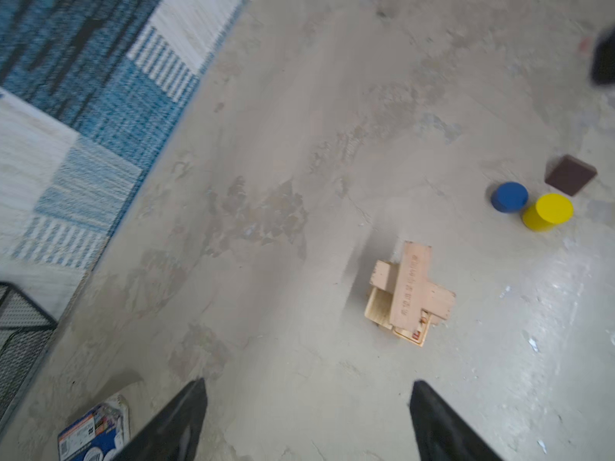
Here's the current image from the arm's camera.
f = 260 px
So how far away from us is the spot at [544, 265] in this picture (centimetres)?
27.3 cm
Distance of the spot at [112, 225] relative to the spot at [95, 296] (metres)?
0.123 m
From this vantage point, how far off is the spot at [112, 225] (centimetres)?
48.6 cm
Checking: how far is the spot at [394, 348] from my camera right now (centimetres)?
29.3 cm
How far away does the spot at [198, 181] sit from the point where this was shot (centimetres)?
43.7 cm
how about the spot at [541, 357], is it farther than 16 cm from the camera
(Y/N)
Y
